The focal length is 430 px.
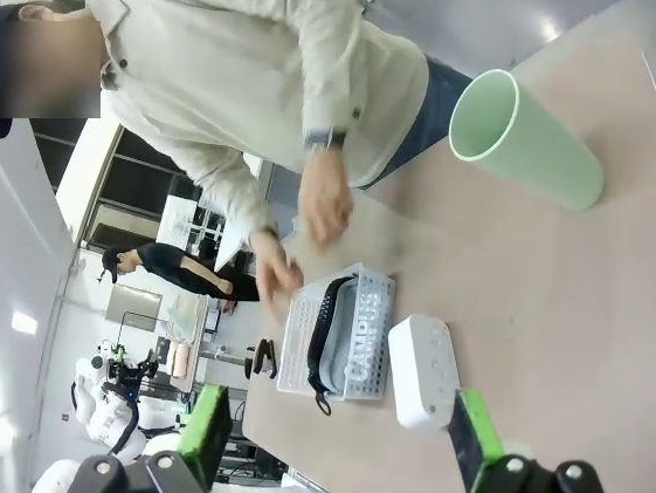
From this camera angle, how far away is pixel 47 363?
15.094 feet

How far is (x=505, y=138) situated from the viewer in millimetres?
295

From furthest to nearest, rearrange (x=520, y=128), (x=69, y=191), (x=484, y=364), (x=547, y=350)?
(x=69, y=191), (x=484, y=364), (x=547, y=350), (x=520, y=128)

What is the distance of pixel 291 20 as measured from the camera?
571 mm

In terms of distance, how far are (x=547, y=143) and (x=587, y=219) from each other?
0.109 meters

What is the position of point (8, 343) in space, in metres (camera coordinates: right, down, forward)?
(-3.466, 1.016, 3.641)

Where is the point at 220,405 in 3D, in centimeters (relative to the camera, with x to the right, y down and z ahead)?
(-3.3, 4.9, 12.4)

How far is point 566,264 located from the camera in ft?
1.252

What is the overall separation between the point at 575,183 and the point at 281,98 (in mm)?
505

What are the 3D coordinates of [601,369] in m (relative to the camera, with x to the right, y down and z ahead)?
(0.244, 0.104, 0.313)

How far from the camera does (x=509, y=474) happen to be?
0.083 metres

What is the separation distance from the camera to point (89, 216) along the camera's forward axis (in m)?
4.847

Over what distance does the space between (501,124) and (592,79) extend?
5.73 inches

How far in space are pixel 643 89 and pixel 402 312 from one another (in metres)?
0.488

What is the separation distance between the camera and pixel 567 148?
0.317 metres

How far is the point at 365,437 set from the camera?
700mm

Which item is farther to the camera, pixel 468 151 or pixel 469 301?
pixel 469 301

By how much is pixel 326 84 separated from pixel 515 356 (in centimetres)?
41.3

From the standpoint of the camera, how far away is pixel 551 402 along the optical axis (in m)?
0.358

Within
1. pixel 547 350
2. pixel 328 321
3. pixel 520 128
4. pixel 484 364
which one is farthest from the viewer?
pixel 328 321

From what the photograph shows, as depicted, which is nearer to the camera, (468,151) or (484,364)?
(468,151)

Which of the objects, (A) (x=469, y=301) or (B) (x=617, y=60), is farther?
(A) (x=469, y=301)

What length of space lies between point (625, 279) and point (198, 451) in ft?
1.189
